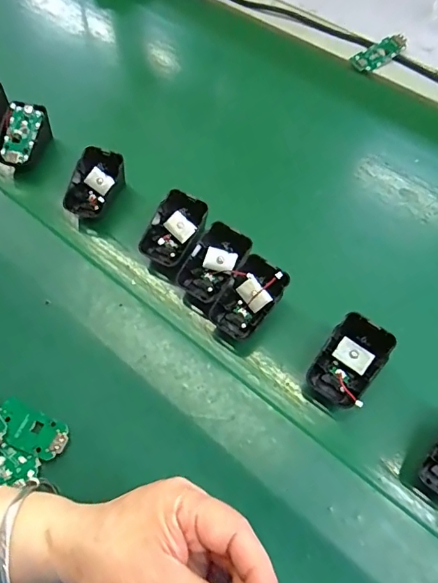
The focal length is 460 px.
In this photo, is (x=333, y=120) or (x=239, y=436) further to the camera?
(x=333, y=120)

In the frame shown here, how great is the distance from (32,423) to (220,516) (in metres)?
0.199

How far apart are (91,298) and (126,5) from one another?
1.860 ft

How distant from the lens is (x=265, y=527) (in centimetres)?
32.5

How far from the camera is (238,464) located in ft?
1.133

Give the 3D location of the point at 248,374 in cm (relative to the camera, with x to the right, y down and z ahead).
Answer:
(2.5, 7.0, 38.4)

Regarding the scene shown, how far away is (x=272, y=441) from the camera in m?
0.349

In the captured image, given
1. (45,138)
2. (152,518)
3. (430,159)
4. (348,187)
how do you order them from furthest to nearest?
(348,187)
(430,159)
(45,138)
(152,518)

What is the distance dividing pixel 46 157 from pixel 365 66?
1.303ft

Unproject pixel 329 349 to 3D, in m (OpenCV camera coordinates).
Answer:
(0.090, 0.047, 0.373)

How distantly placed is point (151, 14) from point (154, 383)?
0.624m

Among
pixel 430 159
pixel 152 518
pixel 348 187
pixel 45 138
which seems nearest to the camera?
pixel 152 518

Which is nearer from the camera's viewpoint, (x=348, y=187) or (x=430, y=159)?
(x=430, y=159)

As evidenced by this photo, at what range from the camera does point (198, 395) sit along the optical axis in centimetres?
36.7

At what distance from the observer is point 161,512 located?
231 millimetres

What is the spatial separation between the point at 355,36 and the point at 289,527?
1.832 ft

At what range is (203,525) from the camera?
0.225 metres

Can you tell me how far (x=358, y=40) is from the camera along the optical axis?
22.52 inches

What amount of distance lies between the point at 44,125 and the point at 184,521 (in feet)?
1.432

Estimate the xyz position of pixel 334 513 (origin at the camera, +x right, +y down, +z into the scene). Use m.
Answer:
(0.082, 0.157, 0.324)

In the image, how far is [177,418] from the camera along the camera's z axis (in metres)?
0.361

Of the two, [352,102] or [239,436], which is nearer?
[239,436]

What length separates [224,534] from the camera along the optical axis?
0.222 meters
